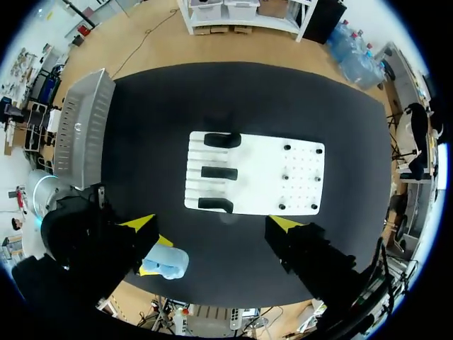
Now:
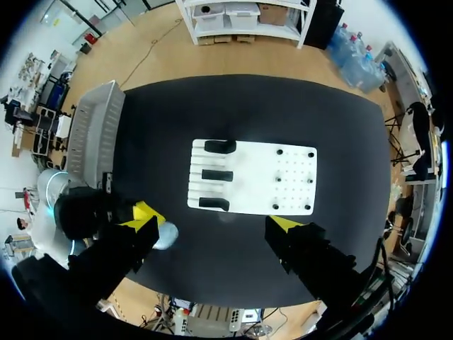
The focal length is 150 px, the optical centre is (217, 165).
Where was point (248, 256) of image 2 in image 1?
[251, 258]
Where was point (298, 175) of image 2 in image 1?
[305, 172]
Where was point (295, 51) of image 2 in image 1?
[293, 44]
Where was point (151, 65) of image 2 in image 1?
[144, 55]
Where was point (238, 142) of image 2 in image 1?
[243, 136]
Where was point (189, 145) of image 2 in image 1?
[186, 138]
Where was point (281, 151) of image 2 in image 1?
[289, 147]
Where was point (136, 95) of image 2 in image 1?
[127, 84]
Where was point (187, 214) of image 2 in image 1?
[185, 215]
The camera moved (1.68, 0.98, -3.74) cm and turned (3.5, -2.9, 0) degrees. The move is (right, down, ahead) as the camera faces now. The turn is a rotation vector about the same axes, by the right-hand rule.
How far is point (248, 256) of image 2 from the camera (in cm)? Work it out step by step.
In image 1: (251, 258)
Lens distortion: too large to triangulate
Depth ≈ 30.9 cm
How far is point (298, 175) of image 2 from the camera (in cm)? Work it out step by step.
In image 1: (305, 172)
Lens distortion: too large to triangulate
Depth ≈ 30.1 cm
